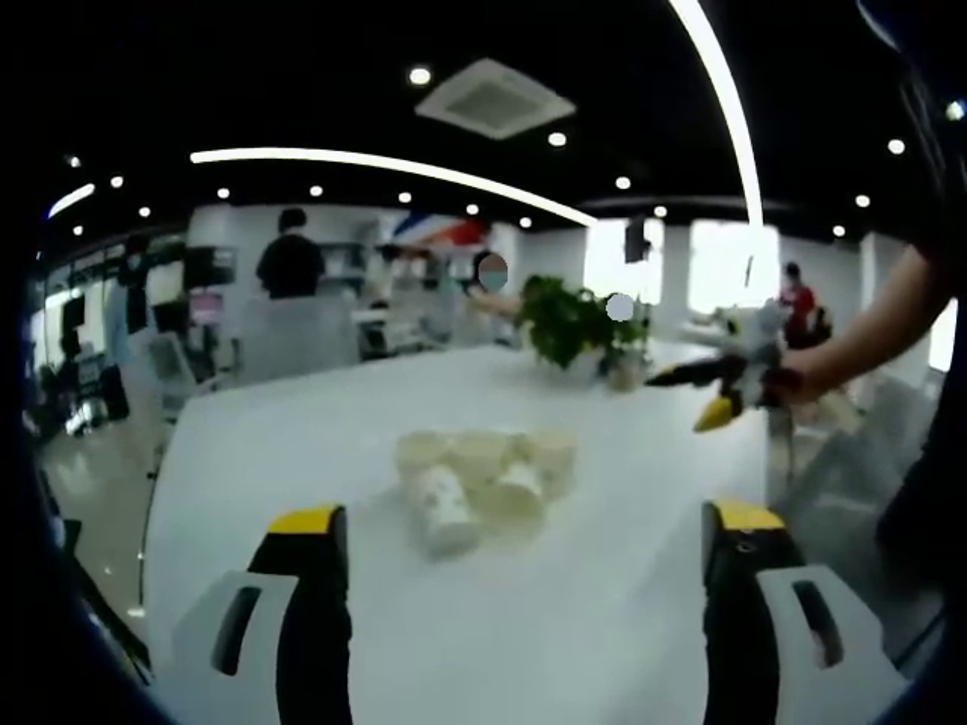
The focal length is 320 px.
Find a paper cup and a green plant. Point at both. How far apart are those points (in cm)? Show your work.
Paper cup: pixel (451, 529), depth ≈ 28.6 cm
Green plant: pixel (568, 320), depth ≈ 81.7 cm
Difference across the image ≈ 34.8 cm
Depth difference = 81.7 - 28.6 = 53.1 cm
Distance = √(difference across the image² + depth difference²) = √(34.8² + 53.1²) = 63.5 cm
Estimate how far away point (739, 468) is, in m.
0.45
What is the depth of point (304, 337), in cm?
91.8
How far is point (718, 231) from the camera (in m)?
4.08
